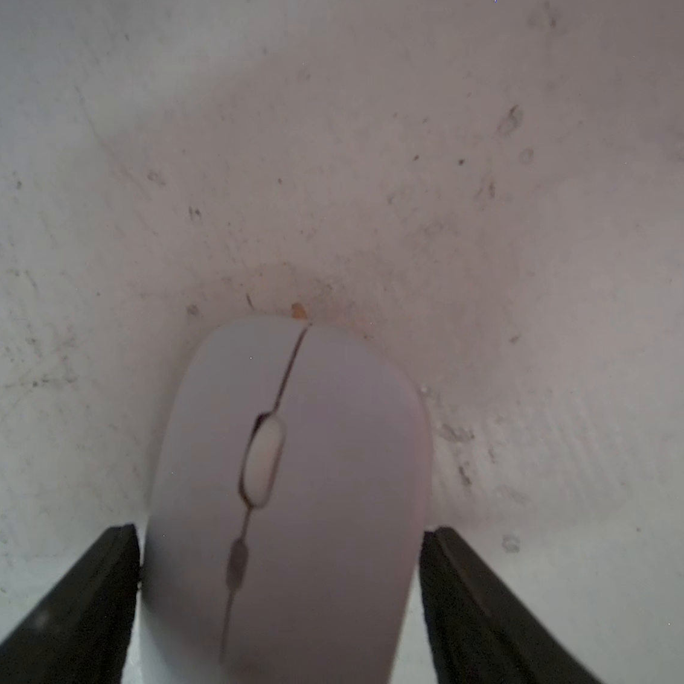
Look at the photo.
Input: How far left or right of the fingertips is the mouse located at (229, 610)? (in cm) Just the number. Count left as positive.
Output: 1.1
